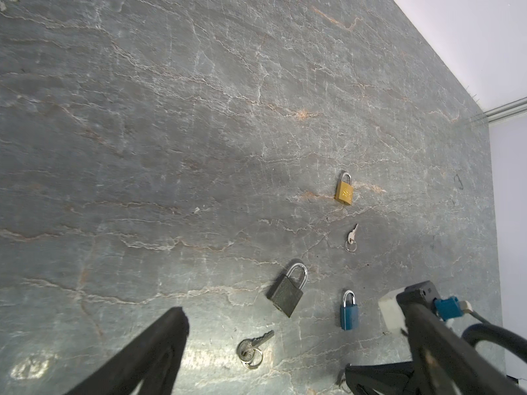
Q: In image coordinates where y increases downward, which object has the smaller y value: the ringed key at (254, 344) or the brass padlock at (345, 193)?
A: the brass padlock
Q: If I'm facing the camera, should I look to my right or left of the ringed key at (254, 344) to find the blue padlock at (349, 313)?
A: left
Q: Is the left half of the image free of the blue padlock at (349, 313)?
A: yes
